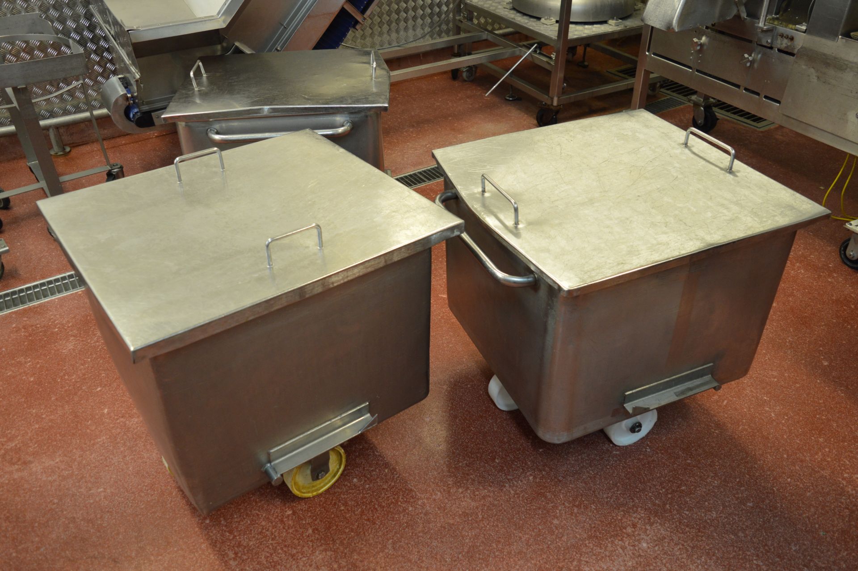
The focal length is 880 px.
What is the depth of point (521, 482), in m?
1.99
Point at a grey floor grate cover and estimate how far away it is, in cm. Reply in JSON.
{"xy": [689, 93], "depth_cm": 388.1}
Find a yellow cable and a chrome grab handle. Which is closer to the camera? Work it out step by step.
Yellow cable: pixel (836, 179), depth ≈ 294.0 cm
Chrome grab handle: pixel (275, 134), depth ≈ 237.5 cm
Compare the depths: 237.5 < 294.0
Answer: chrome grab handle
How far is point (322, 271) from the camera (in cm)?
162.1
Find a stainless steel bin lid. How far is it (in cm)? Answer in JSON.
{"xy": [226, 234], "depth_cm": 172.7}
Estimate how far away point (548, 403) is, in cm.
183.7
